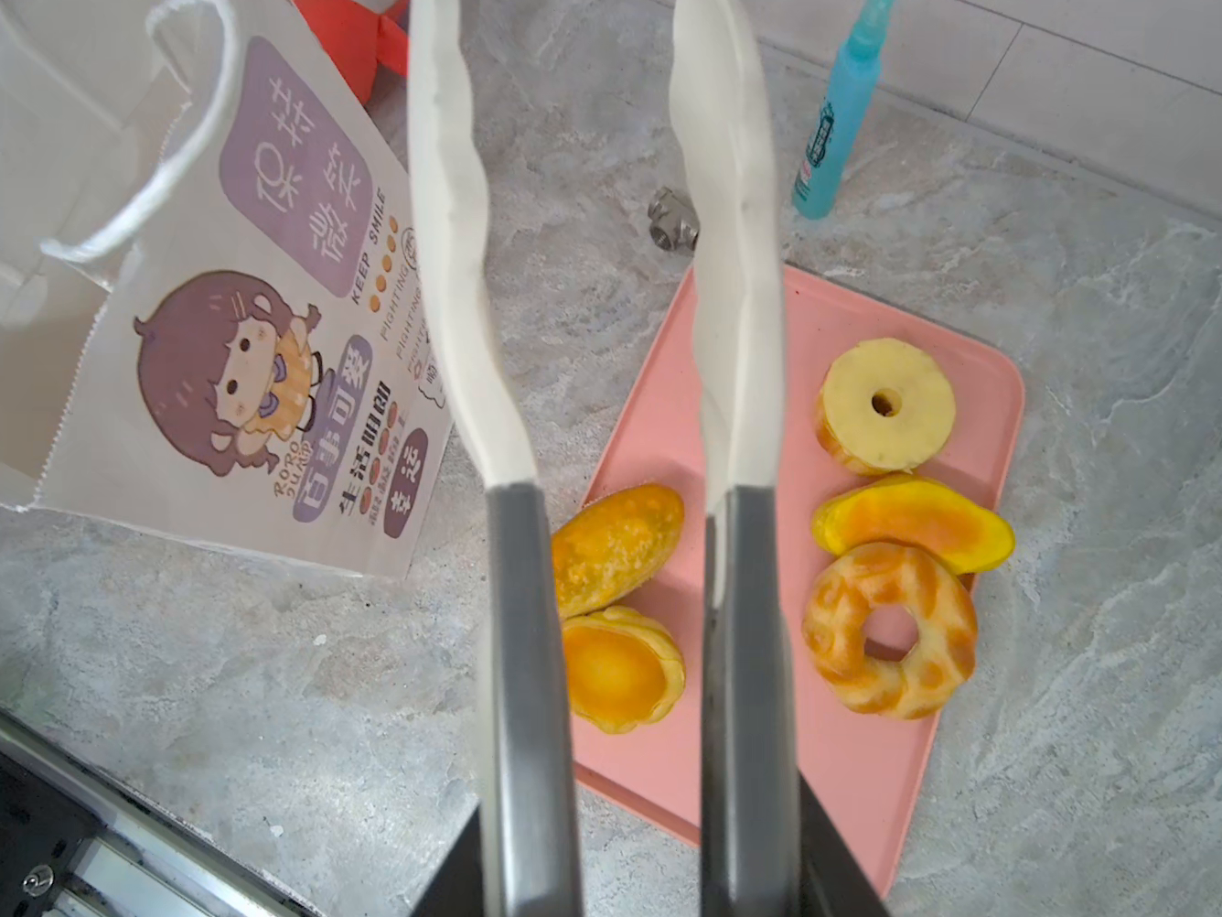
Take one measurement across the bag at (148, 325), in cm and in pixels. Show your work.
Actual size ≈ 20.9 cm
Opposite edges: (57, 509), (302, 18)
Size in pixels = sqrt((302 - 57)^2 + (509 - 18)^2) = 549 px
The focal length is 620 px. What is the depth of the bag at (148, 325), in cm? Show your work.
Depth = focal length * actual size / size in pixels = 620 * 20.9 / 549 = 23.6 cm
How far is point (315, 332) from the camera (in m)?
0.286
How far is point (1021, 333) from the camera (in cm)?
48.1
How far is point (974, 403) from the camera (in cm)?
46.3
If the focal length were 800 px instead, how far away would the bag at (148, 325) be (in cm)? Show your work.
Depth = focal length * actual size / size in pixels = 800 * 20.9 / 549 = 30.5 cm
